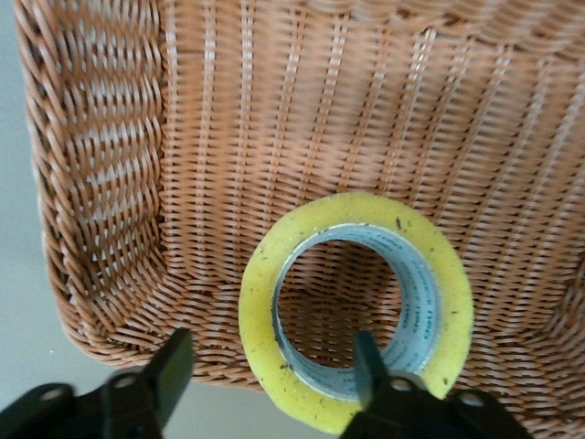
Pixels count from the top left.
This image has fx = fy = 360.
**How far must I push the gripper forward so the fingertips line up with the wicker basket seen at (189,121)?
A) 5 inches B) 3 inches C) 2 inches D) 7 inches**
C

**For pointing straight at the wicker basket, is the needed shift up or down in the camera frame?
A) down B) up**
B

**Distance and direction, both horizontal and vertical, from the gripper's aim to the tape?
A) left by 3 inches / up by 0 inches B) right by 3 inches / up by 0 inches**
B

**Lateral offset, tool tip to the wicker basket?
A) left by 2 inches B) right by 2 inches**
A

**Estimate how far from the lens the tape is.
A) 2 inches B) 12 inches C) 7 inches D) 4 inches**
C

